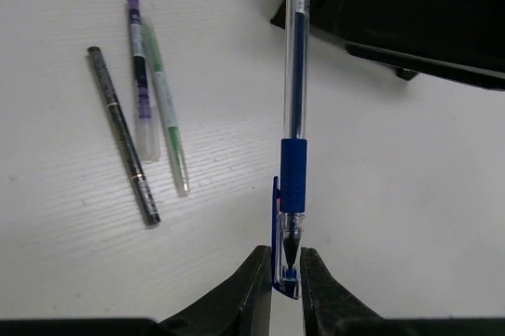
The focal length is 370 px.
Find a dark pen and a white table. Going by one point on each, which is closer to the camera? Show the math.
Dark pen: at (123, 135), depth ≈ 26.4 cm
White table: at (438, 228), depth ≈ 40.7 cm
Compare the depths: 26.4 < 40.7
Closer to the camera: dark pen
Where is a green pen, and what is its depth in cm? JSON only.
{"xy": [168, 116], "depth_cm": 28.4}
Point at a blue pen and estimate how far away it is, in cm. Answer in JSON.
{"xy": [294, 126], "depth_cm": 14.1}
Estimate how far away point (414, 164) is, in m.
0.416
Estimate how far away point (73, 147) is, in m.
0.251
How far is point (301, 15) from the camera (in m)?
0.136
